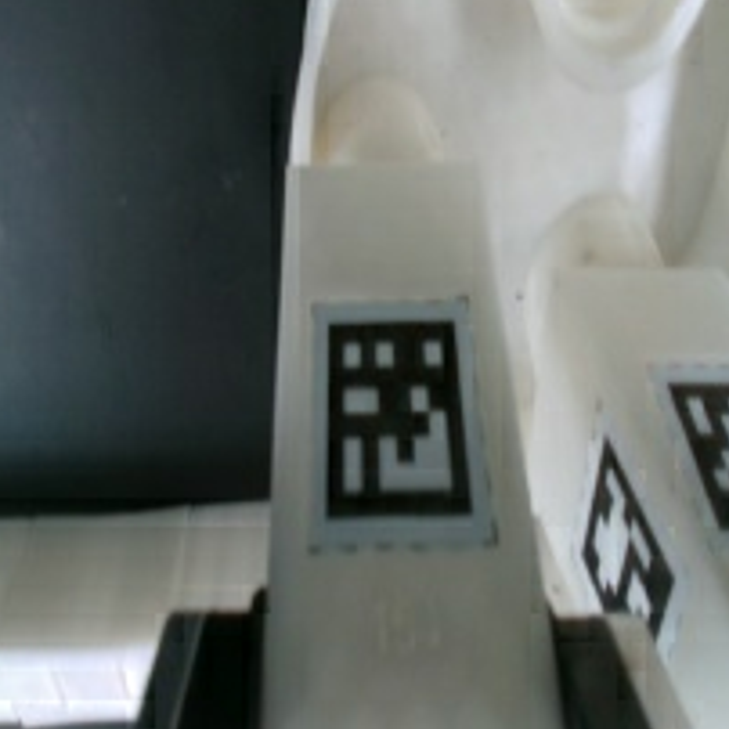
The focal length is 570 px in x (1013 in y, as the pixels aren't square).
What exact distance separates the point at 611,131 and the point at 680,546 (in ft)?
0.215

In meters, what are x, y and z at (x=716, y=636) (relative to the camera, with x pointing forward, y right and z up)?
(0.090, 0.055, -0.024)

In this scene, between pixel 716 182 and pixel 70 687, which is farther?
pixel 70 687

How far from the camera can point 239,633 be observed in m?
0.077

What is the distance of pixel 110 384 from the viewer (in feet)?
0.570

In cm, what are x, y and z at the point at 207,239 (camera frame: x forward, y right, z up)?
(15.6, -4.3, 1.9)

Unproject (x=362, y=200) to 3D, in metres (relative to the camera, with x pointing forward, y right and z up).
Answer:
(0.092, 0.000, 0.015)

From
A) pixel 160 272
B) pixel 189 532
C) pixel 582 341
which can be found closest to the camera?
pixel 582 341

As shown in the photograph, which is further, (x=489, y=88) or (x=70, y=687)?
(x=70, y=687)

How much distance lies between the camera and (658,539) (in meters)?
0.100

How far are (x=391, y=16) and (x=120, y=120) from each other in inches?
2.76

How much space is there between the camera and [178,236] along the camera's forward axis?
0.156m

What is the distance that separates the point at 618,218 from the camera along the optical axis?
14.2 centimetres

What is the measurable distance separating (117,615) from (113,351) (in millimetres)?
45

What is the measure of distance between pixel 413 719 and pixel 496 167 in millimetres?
94

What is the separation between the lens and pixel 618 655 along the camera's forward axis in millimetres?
74

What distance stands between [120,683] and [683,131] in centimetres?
17.7

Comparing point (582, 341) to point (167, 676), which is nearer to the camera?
point (167, 676)

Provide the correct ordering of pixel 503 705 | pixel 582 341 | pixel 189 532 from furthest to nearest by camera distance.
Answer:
pixel 189 532, pixel 582 341, pixel 503 705

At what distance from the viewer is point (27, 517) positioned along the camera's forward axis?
0.192 m

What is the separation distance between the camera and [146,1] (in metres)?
0.134

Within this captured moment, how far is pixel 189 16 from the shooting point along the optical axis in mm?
135

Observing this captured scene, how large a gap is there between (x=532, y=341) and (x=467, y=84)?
0.041m
